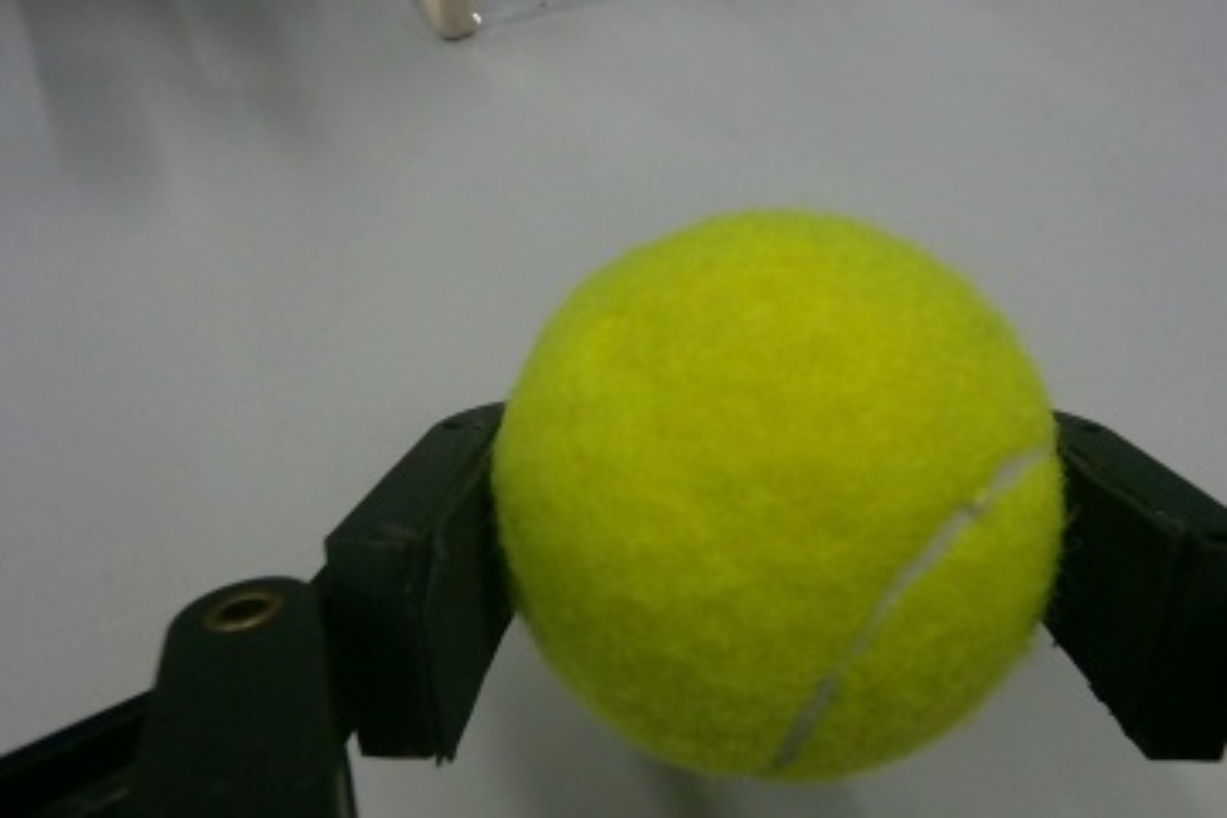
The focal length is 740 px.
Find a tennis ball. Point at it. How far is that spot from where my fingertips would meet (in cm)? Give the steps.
Where the fingertips would meet: pixel (758, 464), depth ≈ 11.2 cm
Tennis ball: pixel (778, 499), depth ≈ 6.7 cm
Ahead = object depth − fingertip depth = 6.7 − 11.2 = -4.5 cm
Right of the fingertips ≈ -0.2 cm
Down from the fingertips ≈ 0.0 cm
Straight-line distance = √(ahead² + right² + down²) = √((-4.5)² + (-0.2)² + 0.0²) = 4.5 cm
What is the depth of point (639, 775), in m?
0.133
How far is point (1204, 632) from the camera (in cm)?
7.0
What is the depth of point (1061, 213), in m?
0.211
